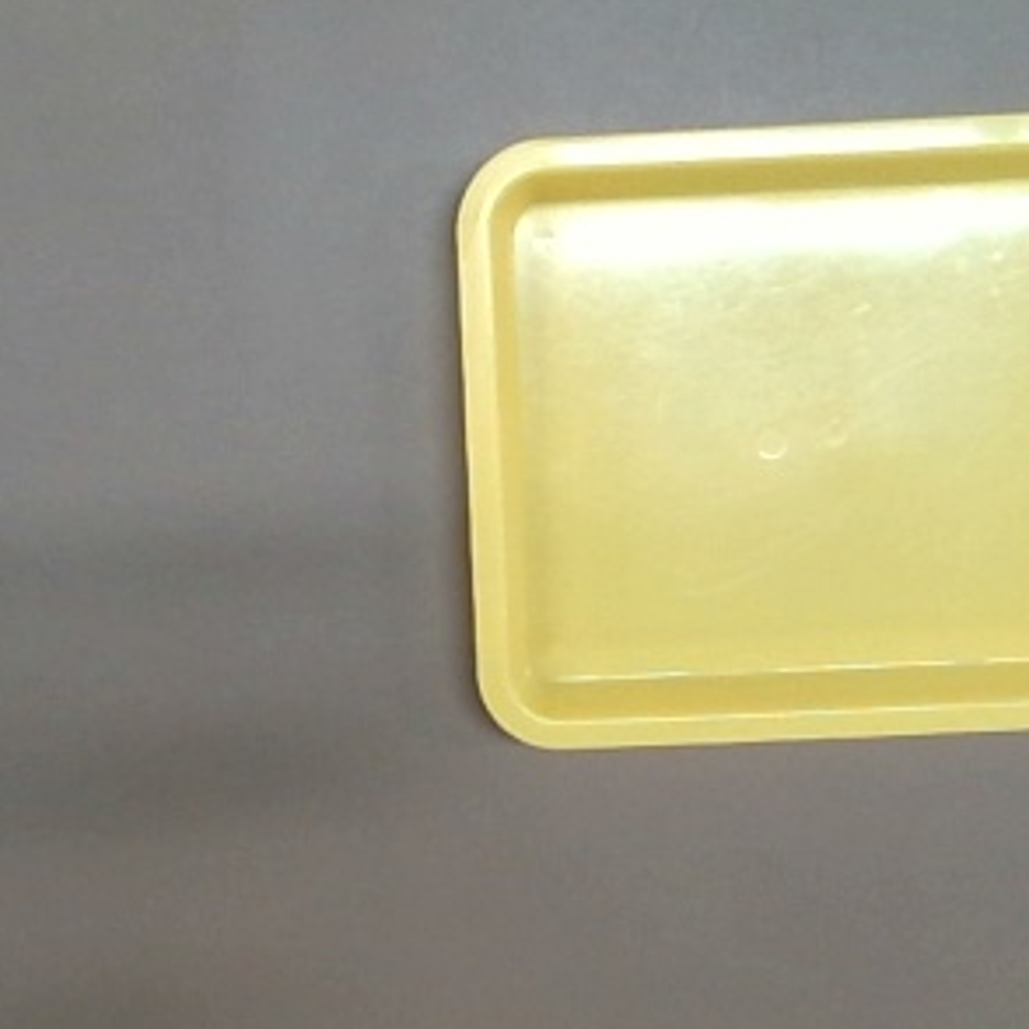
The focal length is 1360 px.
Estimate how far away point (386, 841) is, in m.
0.657
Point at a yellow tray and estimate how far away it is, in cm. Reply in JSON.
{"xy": [516, 446], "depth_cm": 60.5}
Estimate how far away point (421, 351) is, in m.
0.604
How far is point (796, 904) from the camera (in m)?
0.658
